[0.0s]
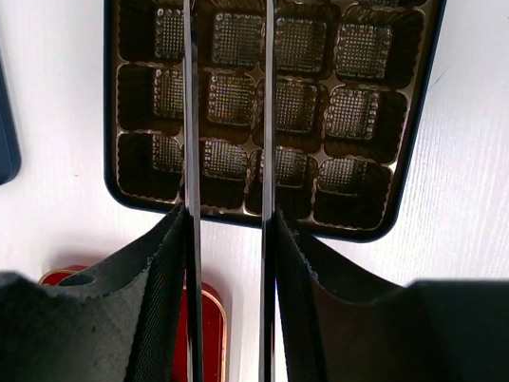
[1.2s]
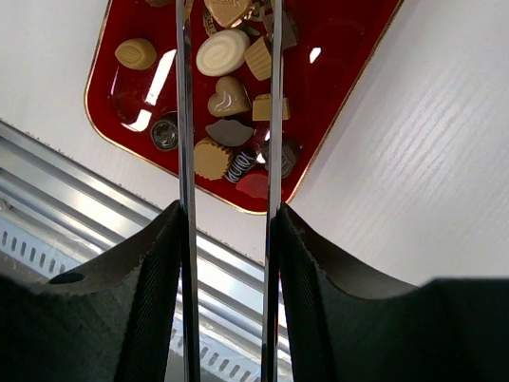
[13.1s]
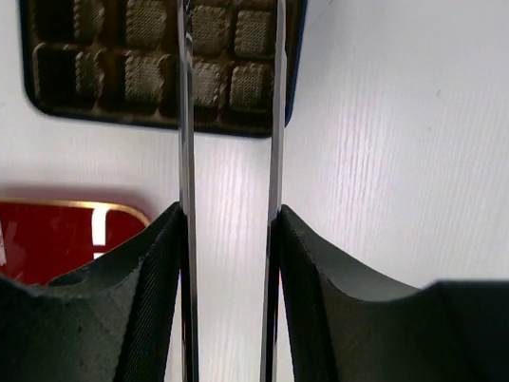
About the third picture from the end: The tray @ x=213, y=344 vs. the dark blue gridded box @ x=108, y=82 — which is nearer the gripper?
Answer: dark blue gridded box
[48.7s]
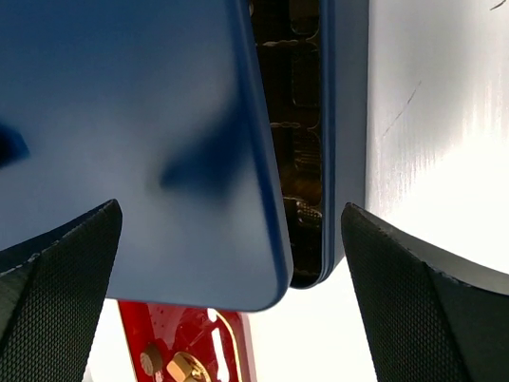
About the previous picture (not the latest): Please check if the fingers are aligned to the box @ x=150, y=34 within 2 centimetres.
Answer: No.
